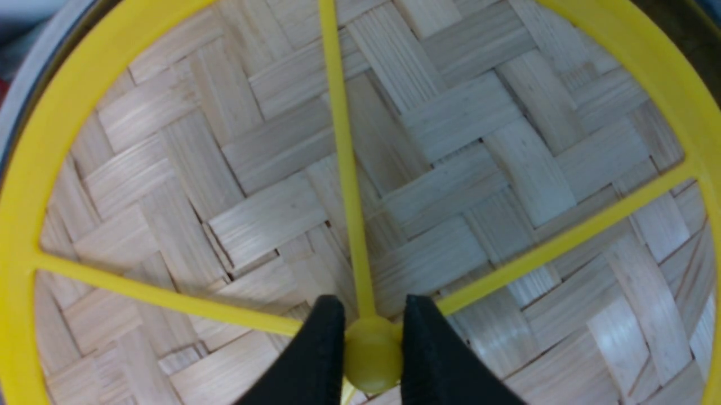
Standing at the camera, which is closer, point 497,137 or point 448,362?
point 448,362

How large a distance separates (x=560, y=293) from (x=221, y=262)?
86 mm

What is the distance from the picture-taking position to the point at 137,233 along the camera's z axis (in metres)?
0.132

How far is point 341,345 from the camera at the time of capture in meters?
0.100

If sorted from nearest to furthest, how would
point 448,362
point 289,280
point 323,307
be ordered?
point 448,362 → point 323,307 → point 289,280

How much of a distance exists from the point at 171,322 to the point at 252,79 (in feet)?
0.219

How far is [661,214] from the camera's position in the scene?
0.132 m

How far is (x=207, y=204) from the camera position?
0.128 metres

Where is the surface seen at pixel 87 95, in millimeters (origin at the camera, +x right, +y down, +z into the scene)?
(-78, -32, 144)

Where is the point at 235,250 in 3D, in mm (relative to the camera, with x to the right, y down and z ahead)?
(-32, 10, 127)

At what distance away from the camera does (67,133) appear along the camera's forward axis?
14.5 centimetres

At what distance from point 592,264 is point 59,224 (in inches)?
5.76

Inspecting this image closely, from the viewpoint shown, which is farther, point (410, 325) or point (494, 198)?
point (494, 198)

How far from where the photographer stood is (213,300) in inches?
5.02

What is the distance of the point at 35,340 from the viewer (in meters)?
0.142

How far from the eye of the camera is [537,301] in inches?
5.07

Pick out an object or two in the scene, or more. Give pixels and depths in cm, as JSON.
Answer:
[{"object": "small yellow knob", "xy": [371, 351], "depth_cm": 11.1}]
